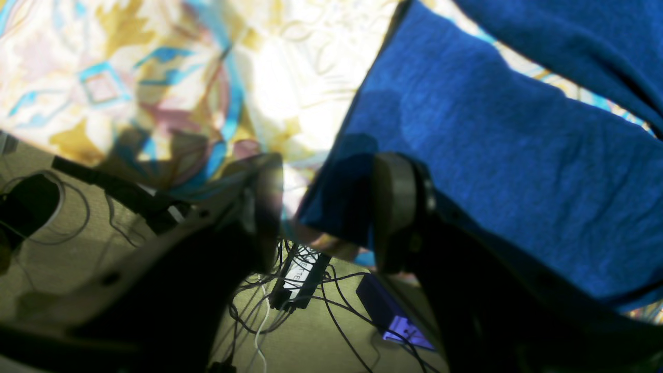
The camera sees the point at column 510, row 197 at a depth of 0.15 metres.
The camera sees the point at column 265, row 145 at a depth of 0.11 metres.
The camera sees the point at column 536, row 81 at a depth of 0.14 metres.
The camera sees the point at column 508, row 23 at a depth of 0.13 metres.
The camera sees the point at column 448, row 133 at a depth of 0.13 metres.
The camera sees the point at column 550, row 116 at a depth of 0.15 metres.
